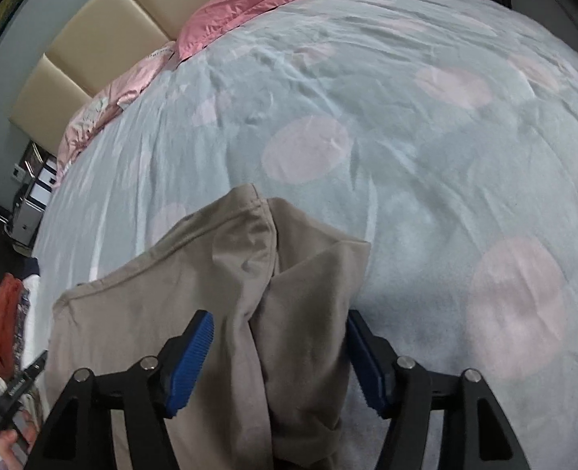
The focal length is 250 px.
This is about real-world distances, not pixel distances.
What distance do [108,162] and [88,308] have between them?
346mm

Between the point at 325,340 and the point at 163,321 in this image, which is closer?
the point at 325,340

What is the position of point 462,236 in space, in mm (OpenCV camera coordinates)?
(92, -1, 108)

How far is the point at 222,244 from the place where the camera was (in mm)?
149

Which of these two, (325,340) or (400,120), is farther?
(400,120)

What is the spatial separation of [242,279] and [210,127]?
0.687 feet

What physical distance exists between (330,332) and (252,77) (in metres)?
0.32

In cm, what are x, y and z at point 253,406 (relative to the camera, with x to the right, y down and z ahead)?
(-1.5, 7.5, 8.9)

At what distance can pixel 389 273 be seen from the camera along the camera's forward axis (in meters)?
0.12

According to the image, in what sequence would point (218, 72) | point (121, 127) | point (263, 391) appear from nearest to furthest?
point (263, 391) < point (218, 72) < point (121, 127)

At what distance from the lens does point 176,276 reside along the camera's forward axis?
169mm

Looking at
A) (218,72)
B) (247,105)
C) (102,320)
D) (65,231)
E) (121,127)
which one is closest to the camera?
(102,320)

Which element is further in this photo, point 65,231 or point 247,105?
point 65,231

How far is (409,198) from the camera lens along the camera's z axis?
5.14 inches

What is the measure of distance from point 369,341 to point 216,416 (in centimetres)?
9.6

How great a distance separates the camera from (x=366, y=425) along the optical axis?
0.09 metres

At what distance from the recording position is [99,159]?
46.2cm

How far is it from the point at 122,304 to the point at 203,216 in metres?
0.14

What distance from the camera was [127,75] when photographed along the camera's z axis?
0.65 meters

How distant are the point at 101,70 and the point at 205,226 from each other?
1213 millimetres

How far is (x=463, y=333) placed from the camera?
3.54 inches

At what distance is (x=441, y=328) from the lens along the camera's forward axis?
0.10m

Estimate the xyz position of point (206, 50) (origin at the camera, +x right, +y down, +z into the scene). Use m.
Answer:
(-0.202, -0.479, 0.480)
